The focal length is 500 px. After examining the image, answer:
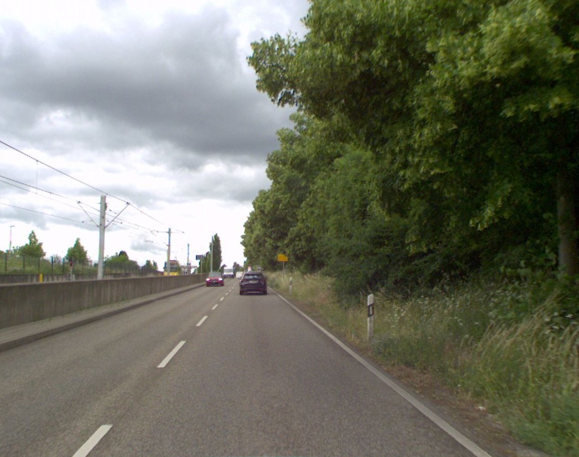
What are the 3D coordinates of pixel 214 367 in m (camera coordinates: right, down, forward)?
(-1.22, 2.20, 7.76)

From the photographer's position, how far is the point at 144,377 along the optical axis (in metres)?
7.02

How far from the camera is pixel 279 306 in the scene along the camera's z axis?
2129 cm

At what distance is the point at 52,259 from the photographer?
36.9 m

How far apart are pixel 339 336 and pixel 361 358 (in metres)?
2.81

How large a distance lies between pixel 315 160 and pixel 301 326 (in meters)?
10.2

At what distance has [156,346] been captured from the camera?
9979mm

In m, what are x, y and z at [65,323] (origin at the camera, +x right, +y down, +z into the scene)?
(-6.21, 2.57, 13.06)

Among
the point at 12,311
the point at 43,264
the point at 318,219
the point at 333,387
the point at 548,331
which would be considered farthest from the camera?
the point at 43,264

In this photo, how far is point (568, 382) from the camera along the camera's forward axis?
5174mm

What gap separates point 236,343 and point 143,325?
4.61 meters

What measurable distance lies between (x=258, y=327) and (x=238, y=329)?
74 cm

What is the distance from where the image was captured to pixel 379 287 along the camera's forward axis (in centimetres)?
1612

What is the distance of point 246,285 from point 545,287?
78.7 feet

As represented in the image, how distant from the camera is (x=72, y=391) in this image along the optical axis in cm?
611

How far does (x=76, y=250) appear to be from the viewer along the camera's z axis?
66.0m

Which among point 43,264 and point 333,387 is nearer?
point 333,387

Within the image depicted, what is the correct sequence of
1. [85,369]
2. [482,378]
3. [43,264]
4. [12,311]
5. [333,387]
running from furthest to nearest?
[43,264] > [12,311] > [85,369] > [333,387] > [482,378]

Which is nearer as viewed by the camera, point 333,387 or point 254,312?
point 333,387

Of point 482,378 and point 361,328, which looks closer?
point 482,378

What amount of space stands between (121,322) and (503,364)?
11.9 metres

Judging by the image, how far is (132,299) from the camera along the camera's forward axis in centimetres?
2306

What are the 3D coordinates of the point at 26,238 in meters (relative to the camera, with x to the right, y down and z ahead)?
(-28.72, 1.02, 51.80)
